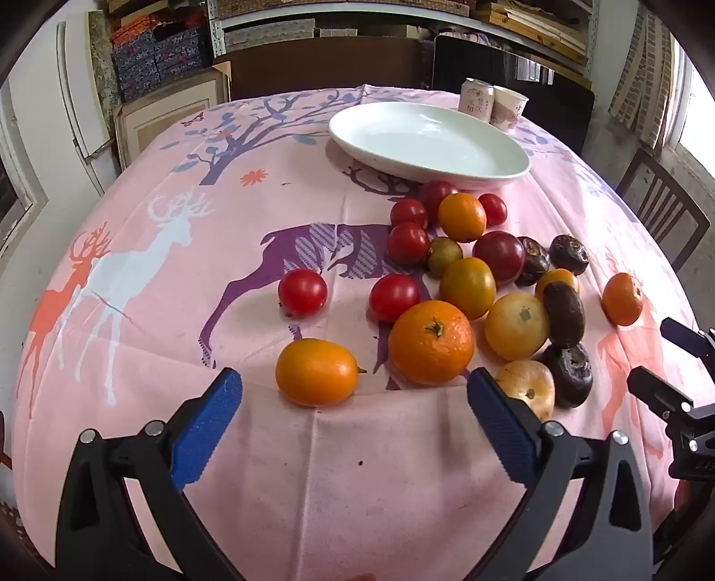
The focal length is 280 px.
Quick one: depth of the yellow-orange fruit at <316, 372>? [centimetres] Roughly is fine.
12 cm.

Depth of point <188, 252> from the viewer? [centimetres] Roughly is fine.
20 cm.

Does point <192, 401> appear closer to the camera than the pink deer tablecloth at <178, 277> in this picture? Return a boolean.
True

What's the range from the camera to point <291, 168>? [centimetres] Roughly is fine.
28 cm.

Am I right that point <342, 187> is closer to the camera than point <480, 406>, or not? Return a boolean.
False

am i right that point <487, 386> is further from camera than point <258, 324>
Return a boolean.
False

